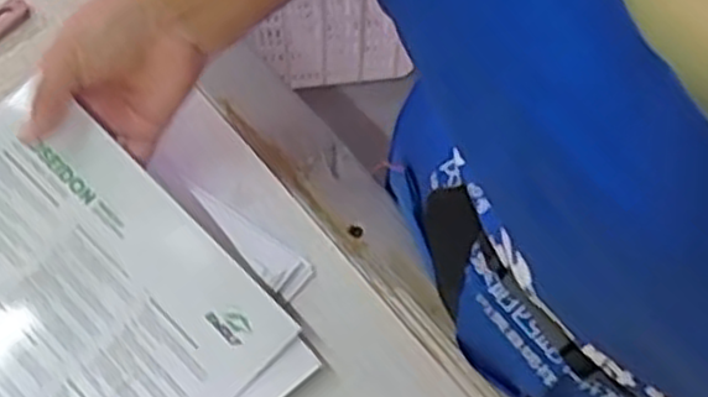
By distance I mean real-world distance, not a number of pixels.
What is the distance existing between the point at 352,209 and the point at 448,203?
16.0 cm

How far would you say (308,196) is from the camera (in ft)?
1.843

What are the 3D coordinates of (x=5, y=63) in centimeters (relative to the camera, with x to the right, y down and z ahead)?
(-24.8, -9.6, 61.7)

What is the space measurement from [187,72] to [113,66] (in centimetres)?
4.1

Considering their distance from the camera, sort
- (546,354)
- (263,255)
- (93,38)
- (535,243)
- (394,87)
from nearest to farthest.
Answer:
1. (535,243)
2. (546,354)
3. (93,38)
4. (263,255)
5. (394,87)

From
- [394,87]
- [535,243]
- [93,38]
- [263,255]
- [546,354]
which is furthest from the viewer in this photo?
[394,87]

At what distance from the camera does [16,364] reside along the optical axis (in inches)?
18.83

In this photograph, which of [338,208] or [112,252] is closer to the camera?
[112,252]

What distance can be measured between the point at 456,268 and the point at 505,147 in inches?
6.88

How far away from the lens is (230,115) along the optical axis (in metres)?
0.587

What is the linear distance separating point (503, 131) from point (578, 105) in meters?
0.031

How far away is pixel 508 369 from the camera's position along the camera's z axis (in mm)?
421

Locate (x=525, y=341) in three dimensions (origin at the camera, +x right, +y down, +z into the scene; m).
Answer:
(0.075, 0.063, 0.393)

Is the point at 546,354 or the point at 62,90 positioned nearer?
the point at 546,354

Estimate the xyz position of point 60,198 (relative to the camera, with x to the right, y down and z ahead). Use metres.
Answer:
(-0.166, 0.000, 0.494)

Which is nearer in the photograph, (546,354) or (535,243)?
(535,243)

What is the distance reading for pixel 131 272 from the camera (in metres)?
0.497

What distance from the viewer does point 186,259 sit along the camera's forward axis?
50.2 cm

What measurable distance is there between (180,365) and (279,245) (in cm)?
9.5

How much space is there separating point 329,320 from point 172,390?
3.86 inches

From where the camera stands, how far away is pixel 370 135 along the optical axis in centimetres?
168.2

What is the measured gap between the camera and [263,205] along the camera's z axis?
56.0 cm

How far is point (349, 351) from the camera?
50.9 centimetres
